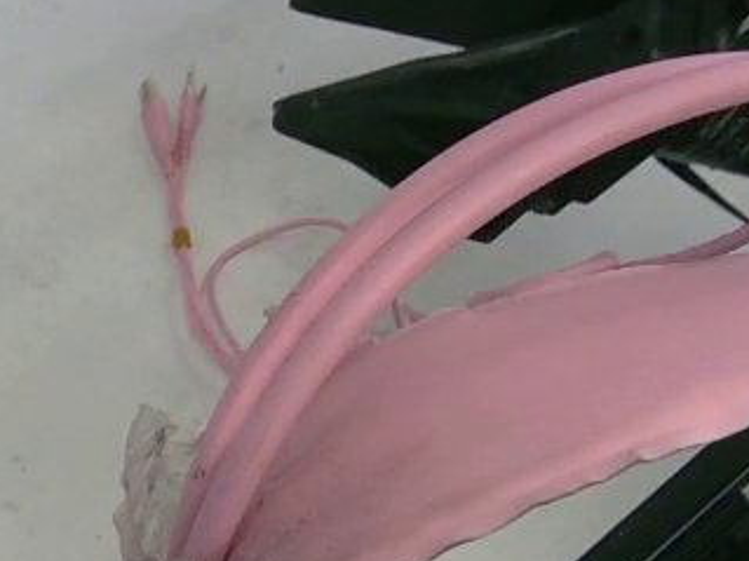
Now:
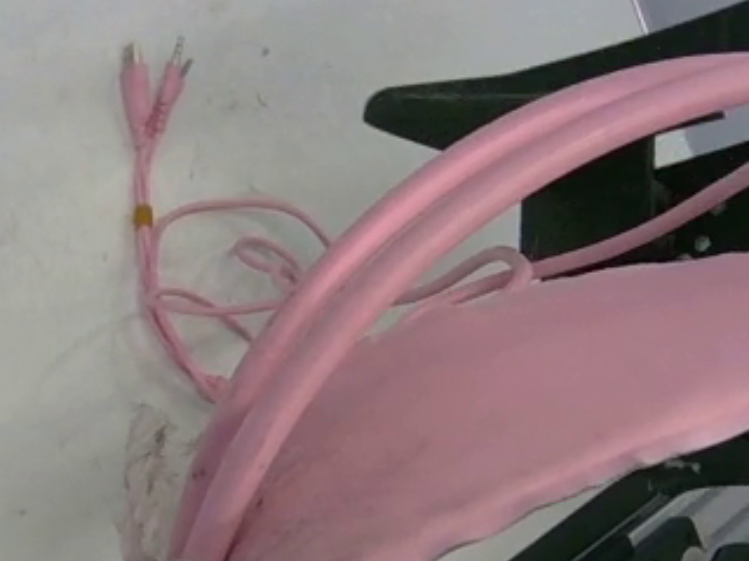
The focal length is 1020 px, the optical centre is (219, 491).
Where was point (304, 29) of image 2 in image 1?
[317, 40]
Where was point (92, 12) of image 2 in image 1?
[108, 61]
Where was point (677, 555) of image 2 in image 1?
out of view
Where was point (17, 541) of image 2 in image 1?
out of view
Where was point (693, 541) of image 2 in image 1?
out of view
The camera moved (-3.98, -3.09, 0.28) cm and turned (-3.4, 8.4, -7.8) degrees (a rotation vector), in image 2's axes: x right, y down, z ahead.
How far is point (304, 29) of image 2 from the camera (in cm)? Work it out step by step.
In image 1: (317, 40)
Lens distortion: small
With the camera's turn undone = (317, 40) rotated by (3.4, -8.4, 7.8) degrees = (234, -23)
Parallax in x = 234 − 304 = -70 px
Pixels from centre = 234 − 219 = 15 px
Depth = (focal length × move right − pixels from centre × move ahead) / parallax = (1020 × (-3.98) − 15 × 0.28) / (-70) = (-4059.6 − 4.2) / (-70) = -4063.8 / (-70) = 58.1 cm
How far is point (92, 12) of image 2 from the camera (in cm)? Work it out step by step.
In image 1: (108, 61)
Lens distortion: small
With the camera's turn undone = (108, 61) rotated by (3.4, -8.4, 7.8) degrees = (16, -46)
Parallax in x = 16 − 92 = -76 px
Pixels from centre = 16 − 219 = -203 px
Depth = (focal length × move right − pixels from centre × move ahead) / parallax = (1020 × (-3.98) − (-203) × 0.28) / (-76) = (-4059.6 − (-56.84)) / (-76) = -4002.76 / (-76) = 52.7 cm
